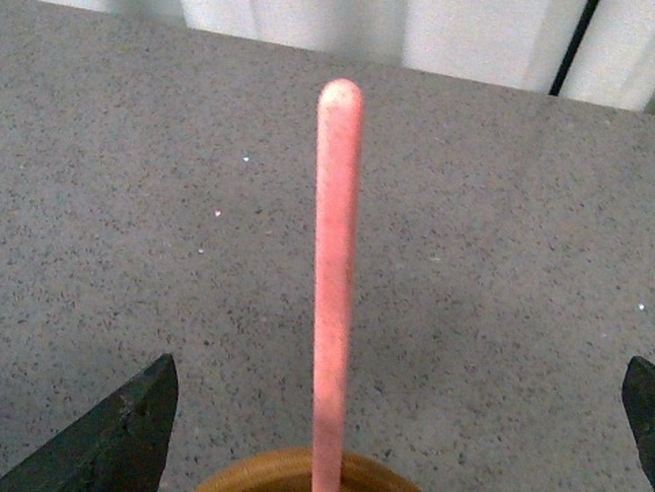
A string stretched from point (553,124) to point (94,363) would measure 33.6 cm.
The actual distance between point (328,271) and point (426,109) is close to 32.8 cm.
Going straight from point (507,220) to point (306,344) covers 14.8 cm.
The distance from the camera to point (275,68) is 42.3 cm.
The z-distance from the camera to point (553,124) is 38.5 cm.
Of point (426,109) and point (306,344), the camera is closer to point (306,344).
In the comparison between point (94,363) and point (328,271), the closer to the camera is point (328,271).
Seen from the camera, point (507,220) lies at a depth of 33.2 cm.
